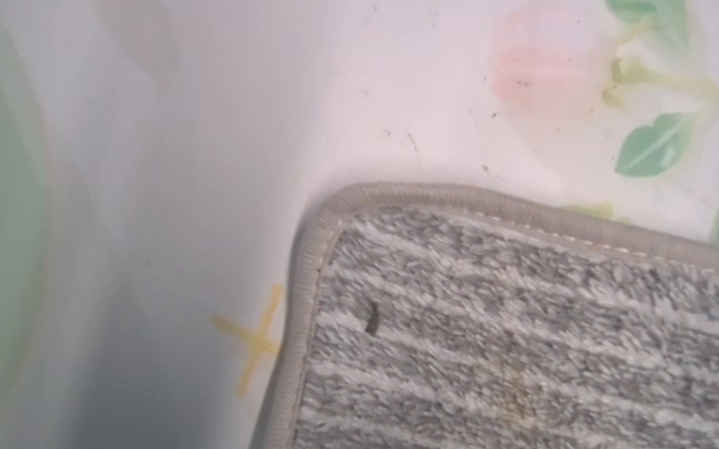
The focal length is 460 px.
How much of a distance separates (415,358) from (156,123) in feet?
0.329

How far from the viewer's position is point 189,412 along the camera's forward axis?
142mm

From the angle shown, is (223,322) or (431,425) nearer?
(431,425)

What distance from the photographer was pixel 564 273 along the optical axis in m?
0.115

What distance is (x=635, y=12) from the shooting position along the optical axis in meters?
0.119

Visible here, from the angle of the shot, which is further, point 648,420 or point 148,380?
point 148,380

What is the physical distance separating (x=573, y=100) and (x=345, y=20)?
0.219ft

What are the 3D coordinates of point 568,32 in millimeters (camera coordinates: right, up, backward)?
(57, 48, -123)

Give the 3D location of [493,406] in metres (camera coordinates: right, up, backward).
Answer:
(0.037, -0.047, -0.116)

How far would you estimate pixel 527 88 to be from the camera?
124 millimetres

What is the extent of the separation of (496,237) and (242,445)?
94 mm

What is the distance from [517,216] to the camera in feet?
0.394

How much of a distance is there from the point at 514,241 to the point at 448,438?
5.5 cm

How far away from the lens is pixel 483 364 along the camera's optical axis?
0.387 ft

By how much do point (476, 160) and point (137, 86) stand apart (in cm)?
10.2

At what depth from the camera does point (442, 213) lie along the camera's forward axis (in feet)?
0.413

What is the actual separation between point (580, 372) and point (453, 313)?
0.124 feet

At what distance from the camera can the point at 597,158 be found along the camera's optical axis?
11.6 centimetres

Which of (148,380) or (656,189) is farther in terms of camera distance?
(148,380)

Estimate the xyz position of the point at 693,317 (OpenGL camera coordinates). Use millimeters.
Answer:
(88, -22, -104)

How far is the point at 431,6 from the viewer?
0.134 metres
